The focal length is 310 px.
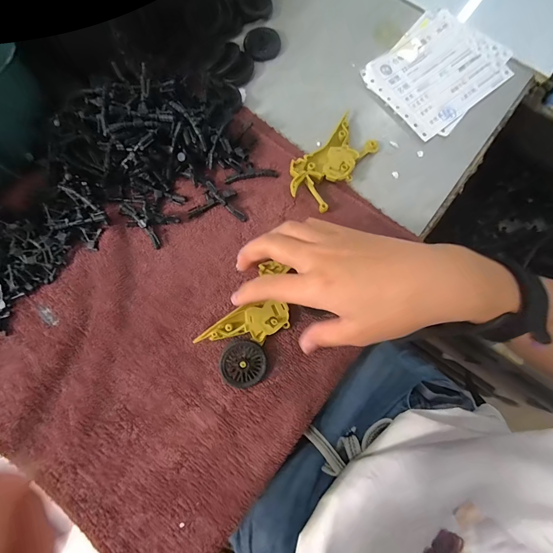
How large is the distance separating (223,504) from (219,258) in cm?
19.2

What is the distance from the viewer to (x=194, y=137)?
0.270 meters

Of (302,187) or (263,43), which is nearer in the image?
(302,187)

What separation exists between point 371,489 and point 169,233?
0.294m

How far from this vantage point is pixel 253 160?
0.958ft

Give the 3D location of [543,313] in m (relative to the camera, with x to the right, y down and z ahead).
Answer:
(0.167, 0.023, 0.192)

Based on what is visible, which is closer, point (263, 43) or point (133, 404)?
point (133, 404)

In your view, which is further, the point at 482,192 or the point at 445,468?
the point at 482,192

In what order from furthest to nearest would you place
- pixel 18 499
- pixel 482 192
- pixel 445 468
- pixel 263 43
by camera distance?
pixel 482 192
pixel 263 43
pixel 445 468
pixel 18 499

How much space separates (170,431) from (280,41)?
0.391 m

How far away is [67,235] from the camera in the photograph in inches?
10.59

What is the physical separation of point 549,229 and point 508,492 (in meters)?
0.498

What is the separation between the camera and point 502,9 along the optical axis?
50.0 centimetres

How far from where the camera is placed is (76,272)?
0.269 meters

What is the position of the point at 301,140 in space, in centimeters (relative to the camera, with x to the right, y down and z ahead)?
(2.5, -13.5, 30.2)

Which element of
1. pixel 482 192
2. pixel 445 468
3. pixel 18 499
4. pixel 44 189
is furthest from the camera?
pixel 482 192

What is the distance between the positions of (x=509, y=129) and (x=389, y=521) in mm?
574

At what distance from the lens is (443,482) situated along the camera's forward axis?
0.771 ft

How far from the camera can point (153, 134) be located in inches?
10.11

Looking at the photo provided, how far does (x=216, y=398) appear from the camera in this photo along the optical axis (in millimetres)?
248

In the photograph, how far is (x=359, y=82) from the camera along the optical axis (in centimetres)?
31.2

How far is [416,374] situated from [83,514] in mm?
375

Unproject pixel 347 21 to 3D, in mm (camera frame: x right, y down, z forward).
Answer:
(77, -276, 331)
